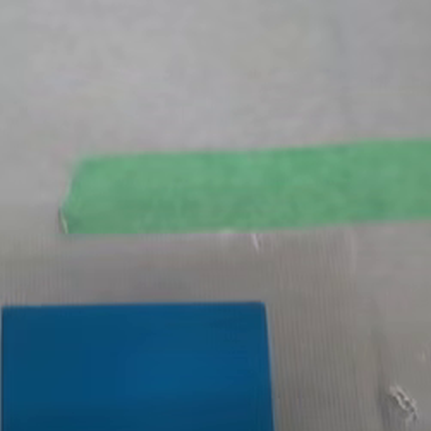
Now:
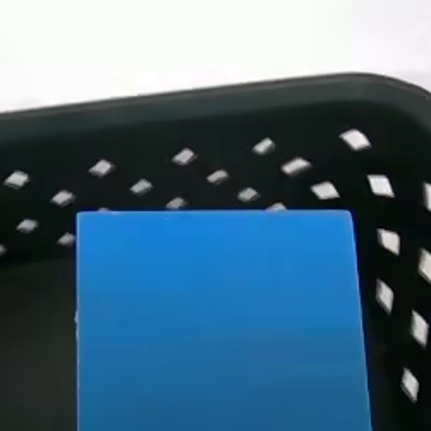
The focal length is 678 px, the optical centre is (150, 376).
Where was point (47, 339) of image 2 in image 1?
out of view
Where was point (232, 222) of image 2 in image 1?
moved
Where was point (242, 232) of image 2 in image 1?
moved
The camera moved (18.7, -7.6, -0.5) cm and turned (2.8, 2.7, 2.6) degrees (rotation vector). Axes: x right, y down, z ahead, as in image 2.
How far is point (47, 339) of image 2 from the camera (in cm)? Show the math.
In image 1: out of view, so can't triangulate
Estimated depth ≈ 17.8 cm
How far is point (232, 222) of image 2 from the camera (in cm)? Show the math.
In image 1: it moved, so can't triangulate
Estimated depth ≈ 9.6 cm
